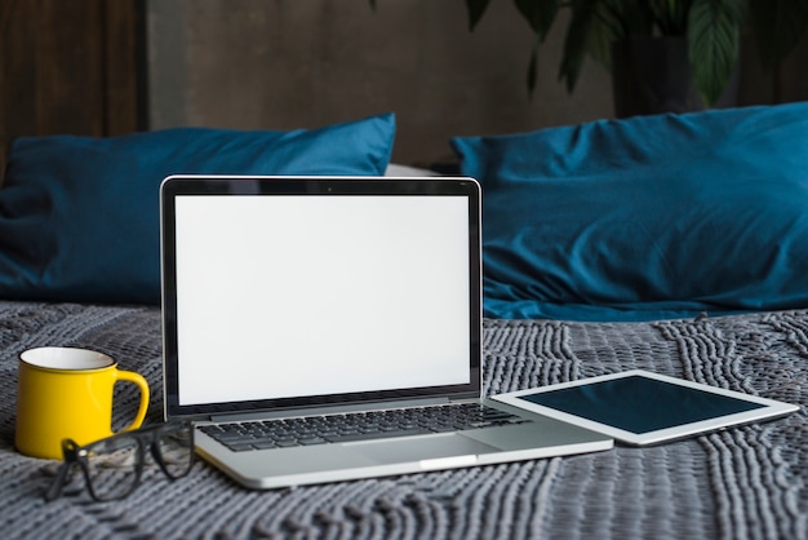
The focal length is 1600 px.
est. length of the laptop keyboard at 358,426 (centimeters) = 27.1
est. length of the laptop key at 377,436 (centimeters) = 8.9
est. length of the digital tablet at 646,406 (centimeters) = 27.6
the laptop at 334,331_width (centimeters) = 30.2
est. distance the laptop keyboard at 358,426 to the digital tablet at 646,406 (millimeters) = 279
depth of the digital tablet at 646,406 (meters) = 1.455
